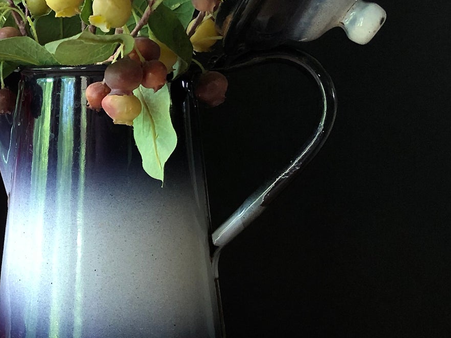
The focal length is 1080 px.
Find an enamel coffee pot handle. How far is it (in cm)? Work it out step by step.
Pixel: (301, 156)
Opposite edges: (218, 249), (315, 59)
Apparent span = √((315 - 218)² + (249 - 59)²) = 213 px
Physical span ≈ 9.7 cm
Distance = focal length × physical span / apparent span = 1080 × 9.7 / 213 = 49.2 cm
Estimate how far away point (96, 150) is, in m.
0.476
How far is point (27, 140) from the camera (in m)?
0.497
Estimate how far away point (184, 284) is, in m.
0.484
